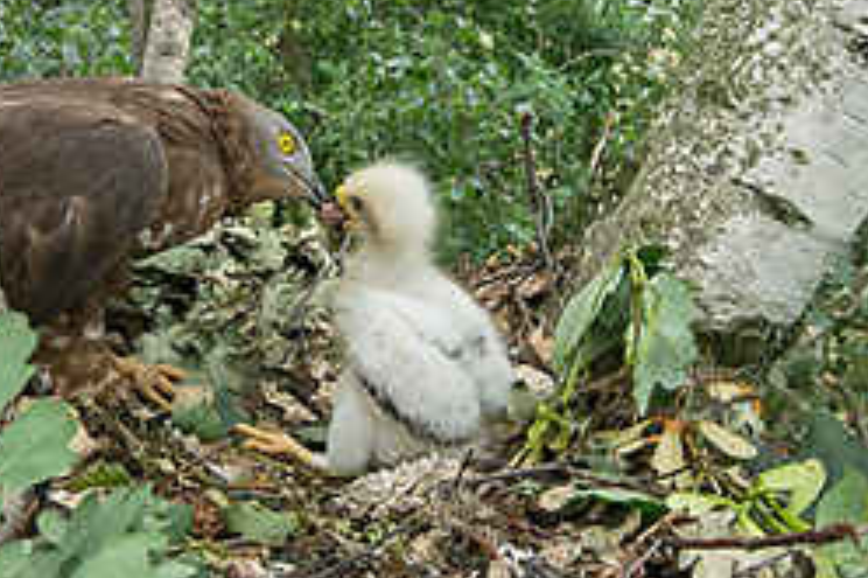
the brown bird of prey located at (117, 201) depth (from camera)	88 cm
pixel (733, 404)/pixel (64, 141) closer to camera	pixel (733, 404)
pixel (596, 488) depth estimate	58 cm
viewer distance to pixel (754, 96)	62 cm
